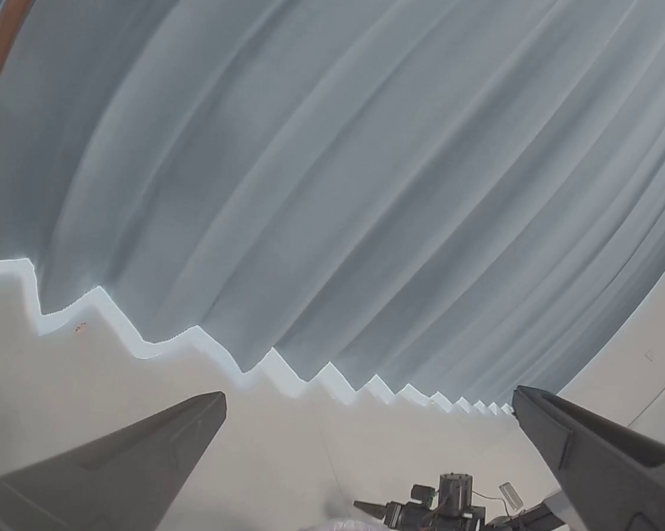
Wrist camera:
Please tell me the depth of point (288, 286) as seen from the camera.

0.590 meters

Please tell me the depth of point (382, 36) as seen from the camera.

0.381 meters

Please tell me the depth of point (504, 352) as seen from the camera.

1.116 meters

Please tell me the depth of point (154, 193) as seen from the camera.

0.455 meters

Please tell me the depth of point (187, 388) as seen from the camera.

0.555 meters

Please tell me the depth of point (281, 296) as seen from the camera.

0.598 meters

